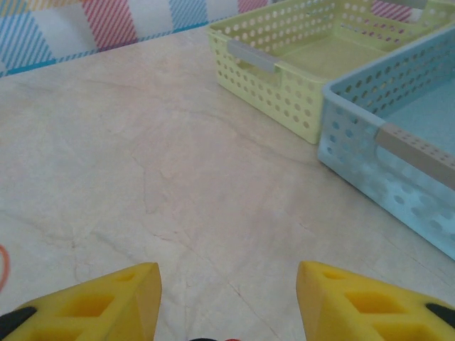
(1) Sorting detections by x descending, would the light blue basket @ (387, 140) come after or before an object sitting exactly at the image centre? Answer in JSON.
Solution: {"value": "before"}
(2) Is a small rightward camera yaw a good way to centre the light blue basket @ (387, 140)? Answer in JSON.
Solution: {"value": "yes"}
